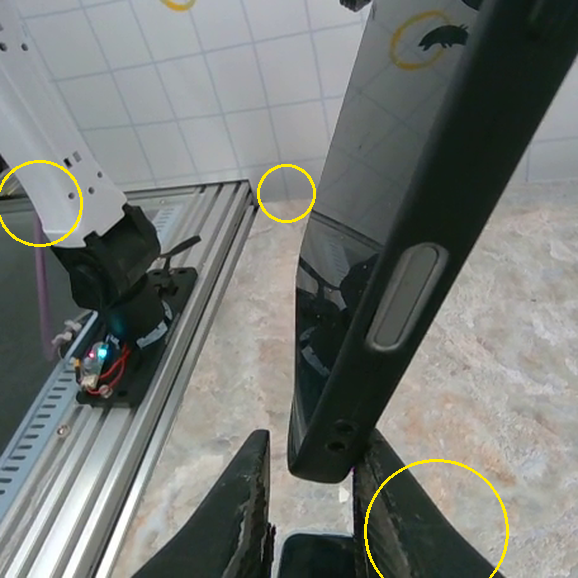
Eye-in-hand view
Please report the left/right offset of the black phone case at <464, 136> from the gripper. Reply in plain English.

The TCP must translate sideways to align with the black phone case at <464, 136>, by 15 millimetres to the right.

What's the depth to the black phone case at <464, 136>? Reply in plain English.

From where the picture was taken, the black phone case at <464, 136> is about 51 millimetres away.

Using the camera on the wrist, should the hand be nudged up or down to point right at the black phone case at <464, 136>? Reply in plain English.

The gripper, to aim squarely at the black phone case at <464, 136>, must move in the image up.

